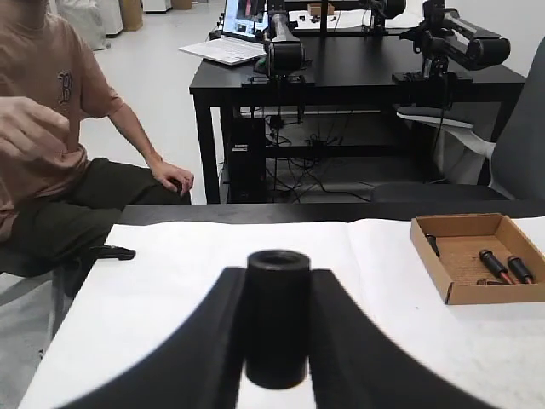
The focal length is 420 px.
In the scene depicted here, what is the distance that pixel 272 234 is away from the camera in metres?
0.72

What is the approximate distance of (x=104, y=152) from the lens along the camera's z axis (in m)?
2.67

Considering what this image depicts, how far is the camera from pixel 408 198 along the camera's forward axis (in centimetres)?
137.5

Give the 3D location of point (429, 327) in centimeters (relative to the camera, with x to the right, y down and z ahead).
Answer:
(20.2, 18.3, 54.8)

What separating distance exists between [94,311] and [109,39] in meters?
5.25

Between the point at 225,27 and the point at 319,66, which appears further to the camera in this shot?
the point at 225,27

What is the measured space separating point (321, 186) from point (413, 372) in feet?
7.10

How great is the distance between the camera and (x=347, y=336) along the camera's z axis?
81 mm

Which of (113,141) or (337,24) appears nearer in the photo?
(337,24)

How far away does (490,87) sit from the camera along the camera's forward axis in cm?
145.2

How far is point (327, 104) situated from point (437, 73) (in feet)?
1.23

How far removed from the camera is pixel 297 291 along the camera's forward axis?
10.8 centimetres

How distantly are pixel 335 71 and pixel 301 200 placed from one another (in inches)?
28.48

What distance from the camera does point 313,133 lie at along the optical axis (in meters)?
2.73

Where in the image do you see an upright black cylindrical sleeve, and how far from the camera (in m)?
(278, 336), 0.108 m

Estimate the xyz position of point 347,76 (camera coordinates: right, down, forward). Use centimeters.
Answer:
(26.9, -39.8, 152.5)

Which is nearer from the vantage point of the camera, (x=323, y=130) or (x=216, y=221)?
(x=216, y=221)

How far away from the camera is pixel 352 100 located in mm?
1465
